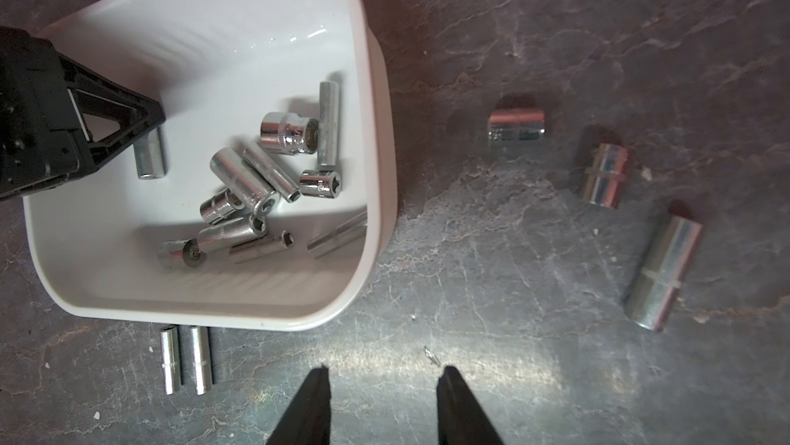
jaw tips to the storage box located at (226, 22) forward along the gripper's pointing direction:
0.154 metres
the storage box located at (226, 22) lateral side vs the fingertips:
Left
